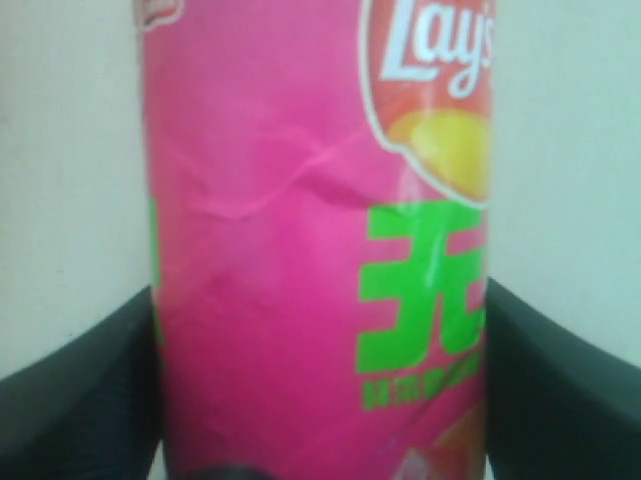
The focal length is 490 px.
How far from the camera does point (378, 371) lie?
7.8 cm

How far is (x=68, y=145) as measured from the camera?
0.15 meters

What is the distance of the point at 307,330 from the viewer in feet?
0.25

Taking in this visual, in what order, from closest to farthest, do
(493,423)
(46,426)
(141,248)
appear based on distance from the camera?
(46,426) → (493,423) → (141,248)

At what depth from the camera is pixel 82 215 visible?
15.1 centimetres

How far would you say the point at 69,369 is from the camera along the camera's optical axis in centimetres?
7.9

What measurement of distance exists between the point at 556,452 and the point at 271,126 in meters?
0.07

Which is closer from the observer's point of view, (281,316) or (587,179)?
(281,316)

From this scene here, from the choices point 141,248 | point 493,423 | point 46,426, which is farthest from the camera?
point 141,248

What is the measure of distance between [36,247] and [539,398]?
0.14 m

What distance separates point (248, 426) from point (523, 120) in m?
0.13

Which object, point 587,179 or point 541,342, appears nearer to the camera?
point 541,342

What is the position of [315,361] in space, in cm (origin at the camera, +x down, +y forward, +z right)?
(2.2, 7.7, 0.0)

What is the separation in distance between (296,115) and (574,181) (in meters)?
0.12

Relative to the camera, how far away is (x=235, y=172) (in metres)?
0.07

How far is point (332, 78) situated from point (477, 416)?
66 mm

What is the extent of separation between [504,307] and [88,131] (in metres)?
0.12

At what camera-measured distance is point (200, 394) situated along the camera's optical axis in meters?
0.08

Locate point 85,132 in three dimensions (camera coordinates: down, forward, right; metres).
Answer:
(-0.026, 0.149, -0.070)

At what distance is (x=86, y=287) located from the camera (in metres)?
0.15

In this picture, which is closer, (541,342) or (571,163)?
(541,342)

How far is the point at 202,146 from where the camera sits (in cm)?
7.6

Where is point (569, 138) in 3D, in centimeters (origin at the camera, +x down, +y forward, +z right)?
(-2.5, 15.8, 8.0)
